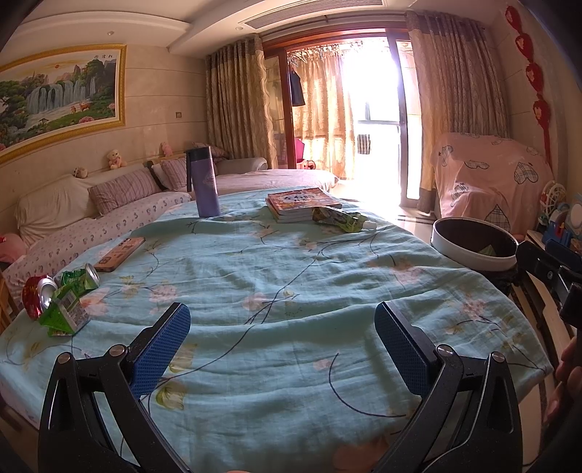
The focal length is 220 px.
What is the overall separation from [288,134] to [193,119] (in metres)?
1.349

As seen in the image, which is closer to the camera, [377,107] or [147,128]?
[147,128]

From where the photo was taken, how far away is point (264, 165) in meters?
2.557

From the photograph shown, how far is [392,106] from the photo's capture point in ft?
9.103

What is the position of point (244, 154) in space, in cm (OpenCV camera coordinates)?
(-45.3, -108.5, 273.4)

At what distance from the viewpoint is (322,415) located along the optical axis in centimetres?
13.0

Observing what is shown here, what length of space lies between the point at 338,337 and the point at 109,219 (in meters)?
1.752

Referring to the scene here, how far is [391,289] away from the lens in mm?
259

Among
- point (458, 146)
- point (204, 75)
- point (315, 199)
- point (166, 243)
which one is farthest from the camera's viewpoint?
point (204, 75)

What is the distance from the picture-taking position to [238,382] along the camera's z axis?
0.165 meters

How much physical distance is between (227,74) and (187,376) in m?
3.183

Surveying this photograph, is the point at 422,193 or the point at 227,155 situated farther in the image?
the point at 227,155

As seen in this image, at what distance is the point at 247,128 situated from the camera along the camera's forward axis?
8.403ft

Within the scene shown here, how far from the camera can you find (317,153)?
3.764m

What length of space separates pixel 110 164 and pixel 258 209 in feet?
7.113

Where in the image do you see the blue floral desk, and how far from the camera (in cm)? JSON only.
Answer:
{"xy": [291, 284], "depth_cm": 30.1}

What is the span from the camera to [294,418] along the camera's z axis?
0.426 feet

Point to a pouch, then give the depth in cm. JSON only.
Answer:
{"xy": [340, 219], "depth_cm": 46.7}

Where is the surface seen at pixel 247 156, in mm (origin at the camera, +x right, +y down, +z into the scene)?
(-423, -1059, 2737)
